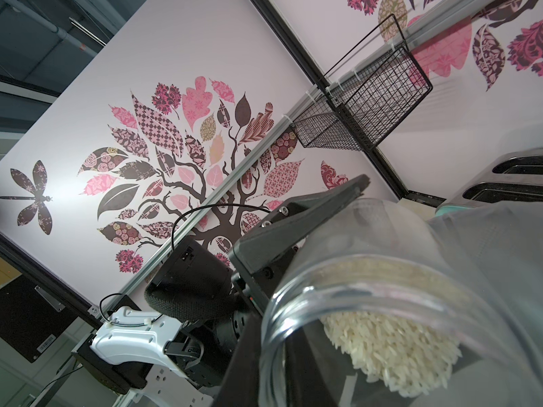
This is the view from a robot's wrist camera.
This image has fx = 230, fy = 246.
Of the spot at (500,175) and the spot at (209,25), the one nearer the lens is the spot at (500,175).
In camera coordinates, the spot at (316,368) has a depth of 2.6 inches.
Straight-line distance, the spot at (323,31) to the spot at (155,19): 18.3 inches.
The segment joining the spot at (316,368) and the spot at (299,103) has a length of 27.8 inches.
The spot at (199,127) sits 27.6 inches from the camera.
The camera sees the spot at (299,103) at a depth of 27.0 inches.
Seen from the camera, the spot at (155,19) lies at a depth of 24.5 inches.
From the lens, the spot at (323,31) is about 21.1 inches away.
